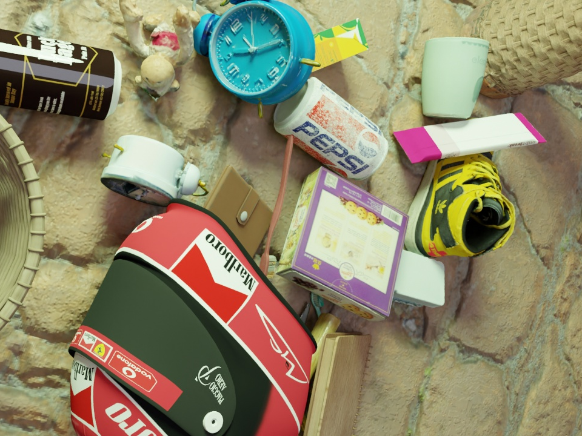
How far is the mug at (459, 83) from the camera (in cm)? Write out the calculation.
Edge pixels: (456, 36), (456, 119)
True size across the view ≈ 11.8 cm
Size in the image = 119 - 36 = 83 px
Focal length ≈ 560 px
Depth = focal length × true size / size in the image = 560 × 11.8 / 83 = 79.6 cm
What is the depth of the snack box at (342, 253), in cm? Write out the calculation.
Edge pixels: (292, 217), (398, 270)
True size across the view ≈ 14.6 cm
Size in the image = √((398 - 292)² + (270 - 217)²) = 119 px
Depth = focal length × true size / size in the image = 560 × 14.6 / 119 = 68.7 cm
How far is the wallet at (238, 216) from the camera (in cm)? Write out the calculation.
Edge pixels: (228, 166), (253, 256)
True size across the view ≈ 10.9 cm
Size in the image = √((253 - 228)² + (256 - 166)²) = 93 px
Depth = focal length × true size / size in the image = 560 × 10.9 / 93 = 65.6 cm
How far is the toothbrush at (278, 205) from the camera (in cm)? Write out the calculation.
Edge pixels: (292, 135), (262, 272)
True size across the view ≈ 17.1 cm
Size in the image = √((292 - 262)² + (272 - 135)²) = 140 px
Depth = focal length × true size / size in the image = 560 × 17.1 / 140 = 68.4 cm
